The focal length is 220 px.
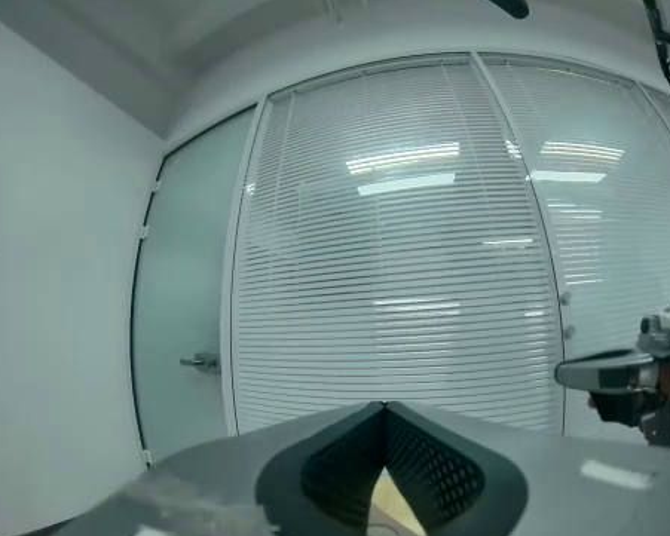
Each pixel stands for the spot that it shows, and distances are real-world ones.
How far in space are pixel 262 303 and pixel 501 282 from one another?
30.98 inches

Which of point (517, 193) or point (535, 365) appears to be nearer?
point (535, 365)

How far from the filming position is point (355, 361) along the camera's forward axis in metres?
0.634

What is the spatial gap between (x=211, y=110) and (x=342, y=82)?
2.950 feet

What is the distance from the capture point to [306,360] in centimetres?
68.8

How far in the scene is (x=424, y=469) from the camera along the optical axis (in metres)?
0.061

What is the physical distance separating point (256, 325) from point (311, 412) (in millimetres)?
350

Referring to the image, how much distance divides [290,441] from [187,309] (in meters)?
1.105

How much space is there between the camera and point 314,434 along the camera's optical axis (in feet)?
0.241

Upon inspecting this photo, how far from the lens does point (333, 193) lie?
801mm

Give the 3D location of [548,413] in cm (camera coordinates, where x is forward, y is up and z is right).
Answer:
(39.0, -42.7, 60.9)

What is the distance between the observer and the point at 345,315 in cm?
67.9

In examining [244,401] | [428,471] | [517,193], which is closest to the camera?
[428,471]

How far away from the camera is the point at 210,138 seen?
1.225 m

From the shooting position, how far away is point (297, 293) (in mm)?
753

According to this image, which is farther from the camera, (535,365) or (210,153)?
(210,153)

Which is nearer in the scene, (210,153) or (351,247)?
(351,247)

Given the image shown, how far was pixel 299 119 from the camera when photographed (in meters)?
0.975

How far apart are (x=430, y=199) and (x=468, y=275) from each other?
27.6cm

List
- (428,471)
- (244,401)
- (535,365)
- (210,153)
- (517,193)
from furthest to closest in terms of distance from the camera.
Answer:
1. (210,153)
2. (244,401)
3. (517,193)
4. (535,365)
5. (428,471)

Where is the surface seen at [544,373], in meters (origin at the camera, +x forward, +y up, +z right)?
(0.428, -0.301, 0.591)

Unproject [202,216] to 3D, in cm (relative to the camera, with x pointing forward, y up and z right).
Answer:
(104.6, 25.7, -64.9)

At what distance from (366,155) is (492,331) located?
2.447ft
